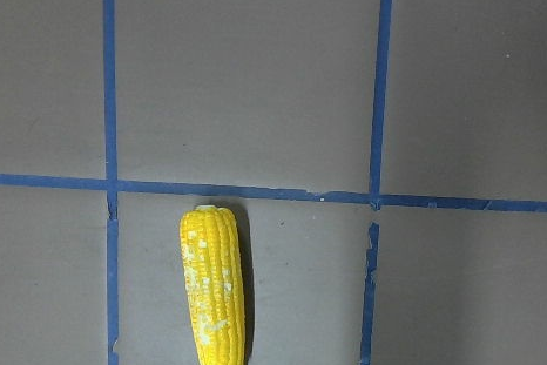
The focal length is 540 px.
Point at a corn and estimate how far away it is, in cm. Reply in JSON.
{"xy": [210, 250], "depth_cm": 45.3}
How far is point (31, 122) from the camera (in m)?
0.484
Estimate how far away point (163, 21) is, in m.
0.470
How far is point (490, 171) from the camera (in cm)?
48.9
